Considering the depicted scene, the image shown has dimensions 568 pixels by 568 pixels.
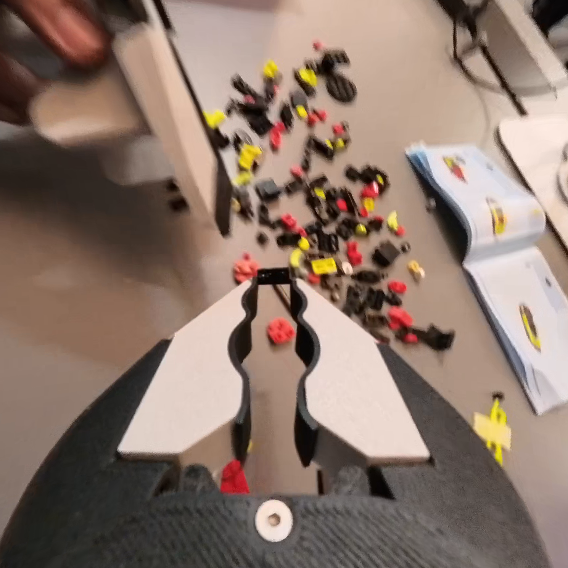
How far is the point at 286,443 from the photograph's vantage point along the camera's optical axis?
7.00 inches

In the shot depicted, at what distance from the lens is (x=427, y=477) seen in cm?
5.8

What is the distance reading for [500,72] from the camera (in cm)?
43.6

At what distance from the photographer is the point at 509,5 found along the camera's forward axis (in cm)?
52.1

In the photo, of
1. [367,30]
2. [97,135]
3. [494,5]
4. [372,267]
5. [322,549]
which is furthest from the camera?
[494,5]

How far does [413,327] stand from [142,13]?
22.4cm

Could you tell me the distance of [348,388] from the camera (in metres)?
0.077

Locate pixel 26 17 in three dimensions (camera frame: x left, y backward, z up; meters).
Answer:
(0.089, -0.112, 0.091)

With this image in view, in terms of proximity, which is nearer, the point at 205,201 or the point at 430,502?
the point at 430,502

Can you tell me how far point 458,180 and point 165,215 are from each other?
0.861 feet

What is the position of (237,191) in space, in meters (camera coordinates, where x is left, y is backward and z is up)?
(0.034, -0.227, 0.066)

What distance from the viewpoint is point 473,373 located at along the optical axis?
0.793ft

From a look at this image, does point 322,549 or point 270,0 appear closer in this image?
point 322,549

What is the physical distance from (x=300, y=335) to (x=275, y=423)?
101mm

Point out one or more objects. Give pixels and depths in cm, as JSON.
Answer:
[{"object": "open instruction booklet", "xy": [504, 259], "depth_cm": 29.7}, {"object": "grey table", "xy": [28, 298], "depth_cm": 16.3}]

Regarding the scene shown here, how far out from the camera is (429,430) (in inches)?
2.63

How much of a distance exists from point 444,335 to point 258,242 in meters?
0.158

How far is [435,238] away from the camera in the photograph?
0.932 feet
